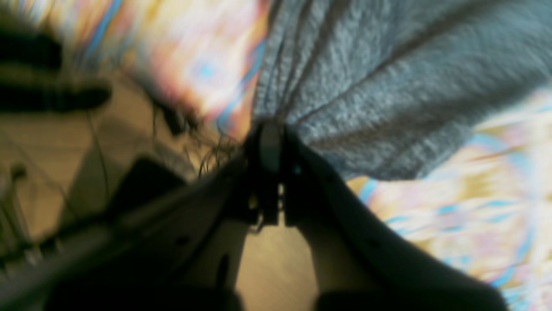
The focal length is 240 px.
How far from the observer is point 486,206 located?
0.480 ft

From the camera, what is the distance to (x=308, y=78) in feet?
0.39

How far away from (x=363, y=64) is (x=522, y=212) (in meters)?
0.14

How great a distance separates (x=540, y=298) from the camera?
0.16 meters

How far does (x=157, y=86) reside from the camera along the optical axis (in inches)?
5.68

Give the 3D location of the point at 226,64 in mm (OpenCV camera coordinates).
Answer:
(-29, -53, 136)

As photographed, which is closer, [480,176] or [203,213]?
[203,213]

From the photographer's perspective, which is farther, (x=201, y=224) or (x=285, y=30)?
(x=285, y=30)

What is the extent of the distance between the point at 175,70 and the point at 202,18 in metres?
0.03

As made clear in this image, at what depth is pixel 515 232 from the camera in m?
0.15

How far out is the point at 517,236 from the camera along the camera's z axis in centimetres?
14.8

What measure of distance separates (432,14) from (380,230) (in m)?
0.12

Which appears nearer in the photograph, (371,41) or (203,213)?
(203,213)

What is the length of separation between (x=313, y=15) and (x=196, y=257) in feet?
0.40

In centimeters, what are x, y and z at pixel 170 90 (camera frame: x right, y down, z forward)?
(-6.4, -4.0, 14.3)

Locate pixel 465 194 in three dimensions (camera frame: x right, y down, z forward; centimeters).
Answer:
(11.7, 2.4, 14.6)

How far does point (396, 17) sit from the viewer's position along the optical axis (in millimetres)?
122

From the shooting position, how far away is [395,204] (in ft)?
0.50

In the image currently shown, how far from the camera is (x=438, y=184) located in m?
0.15

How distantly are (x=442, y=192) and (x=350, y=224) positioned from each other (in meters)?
0.12
